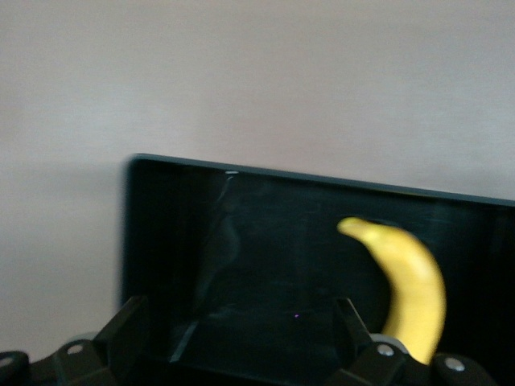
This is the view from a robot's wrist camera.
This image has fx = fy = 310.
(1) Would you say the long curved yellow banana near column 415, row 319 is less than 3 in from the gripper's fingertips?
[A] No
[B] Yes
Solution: A
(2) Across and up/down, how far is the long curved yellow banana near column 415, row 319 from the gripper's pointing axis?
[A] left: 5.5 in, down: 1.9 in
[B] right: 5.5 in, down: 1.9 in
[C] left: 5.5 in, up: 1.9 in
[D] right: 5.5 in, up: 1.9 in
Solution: B
